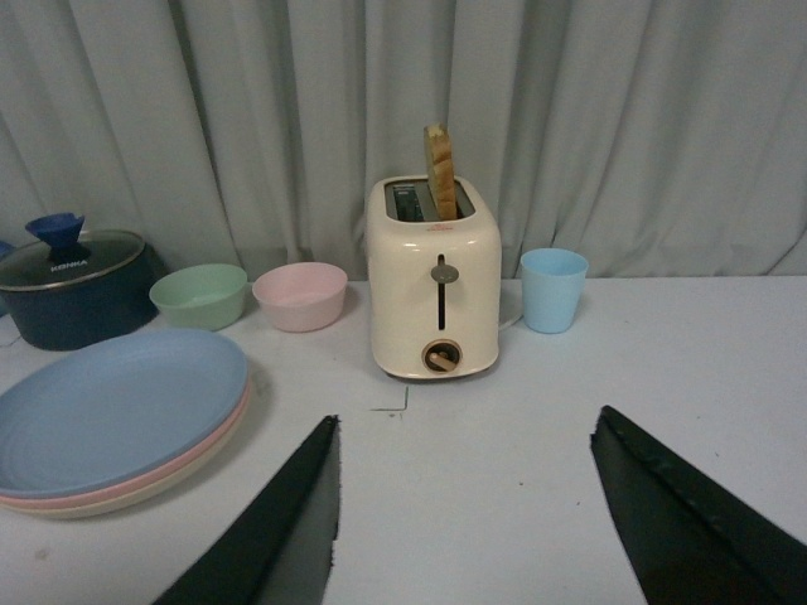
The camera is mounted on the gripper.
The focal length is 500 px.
Still short of the toaster at 433,267 after the jaws advance 10 cm straight ahead?
Answer:
yes
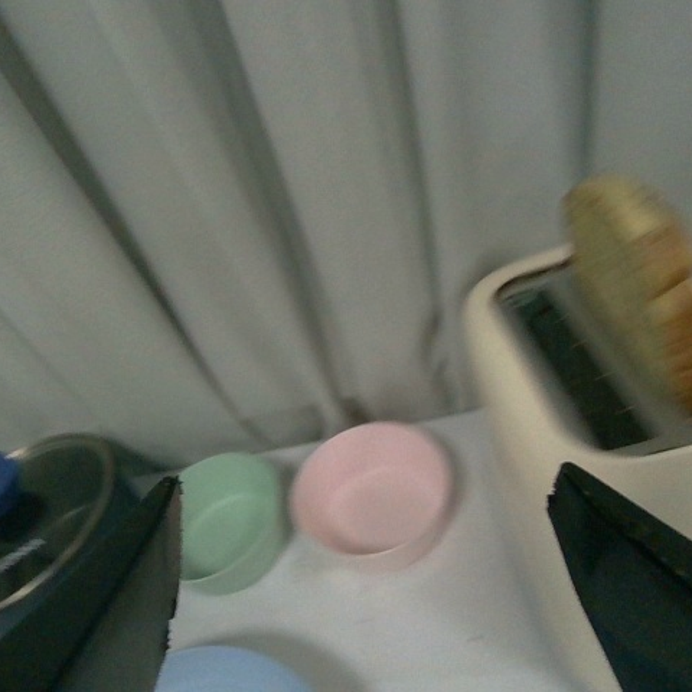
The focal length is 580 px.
Still short of the light blue plate at 199,669 after the jaws advance 9 cm straight ahead?
Answer:
yes
